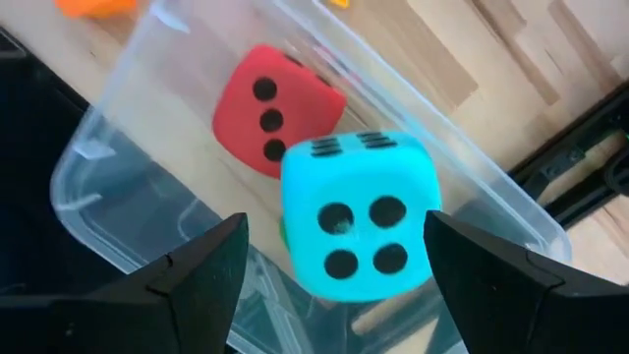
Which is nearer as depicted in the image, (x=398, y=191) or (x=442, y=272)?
(x=442, y=272)

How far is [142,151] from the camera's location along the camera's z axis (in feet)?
1.086

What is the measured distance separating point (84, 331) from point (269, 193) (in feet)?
0.967

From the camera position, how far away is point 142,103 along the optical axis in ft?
1.032

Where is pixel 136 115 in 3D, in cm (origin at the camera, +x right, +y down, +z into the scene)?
(-17.7, -6.0, 31.9)

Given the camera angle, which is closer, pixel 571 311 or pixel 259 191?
pixel 571 311

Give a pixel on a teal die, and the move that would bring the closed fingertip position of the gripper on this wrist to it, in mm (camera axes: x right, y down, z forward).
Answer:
[359,216], offset (13, 2, 51)

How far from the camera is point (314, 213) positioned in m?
0.160

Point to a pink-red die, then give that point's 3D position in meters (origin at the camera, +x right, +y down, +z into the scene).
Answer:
(275,108), at (-0.026, -0.046, 0.221)

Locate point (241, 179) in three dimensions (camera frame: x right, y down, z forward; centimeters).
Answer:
(-7.4, 0.4, 33.1)

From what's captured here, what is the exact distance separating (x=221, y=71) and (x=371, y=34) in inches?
5.54

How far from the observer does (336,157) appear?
0.522ft

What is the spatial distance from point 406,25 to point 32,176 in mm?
420

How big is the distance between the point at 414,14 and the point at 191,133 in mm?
234

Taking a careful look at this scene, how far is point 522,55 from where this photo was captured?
0.274 meters

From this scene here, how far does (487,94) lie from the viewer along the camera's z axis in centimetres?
28.7

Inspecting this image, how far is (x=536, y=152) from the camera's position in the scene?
0.300 meters

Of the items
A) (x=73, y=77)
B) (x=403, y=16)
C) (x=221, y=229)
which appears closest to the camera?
(x=221, y=229)

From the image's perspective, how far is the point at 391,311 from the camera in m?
0.364
